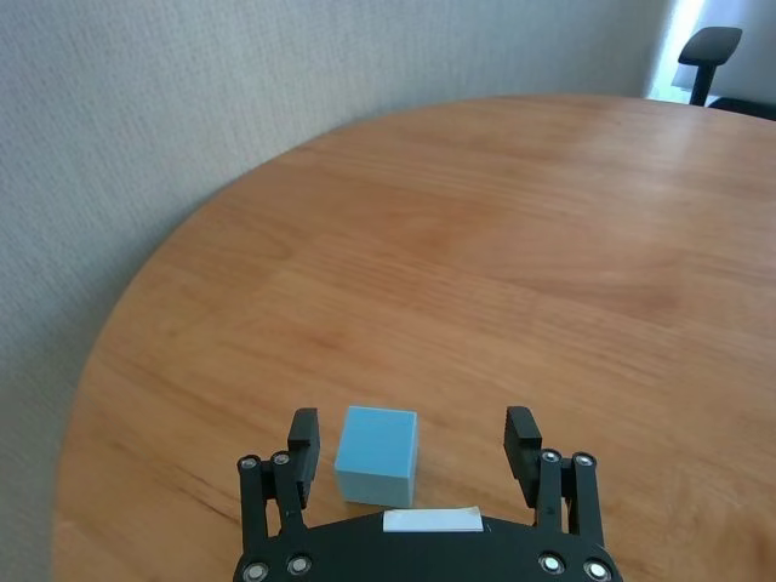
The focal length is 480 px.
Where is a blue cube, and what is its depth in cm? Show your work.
Position in the image: (376, 461)
Endpoints: (371, 503), (381, 409)
Apparent size = sqrt((381 - 371)^2 + (503 - 409)^2) = 95 px
Real size ≈ 4.0 cm
Distance = focal length * real size / apparent size = 480 * 4.0 / 95 = 20.2 cm
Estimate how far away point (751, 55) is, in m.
1.071
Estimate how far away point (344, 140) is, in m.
0.463
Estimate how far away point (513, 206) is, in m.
0.359
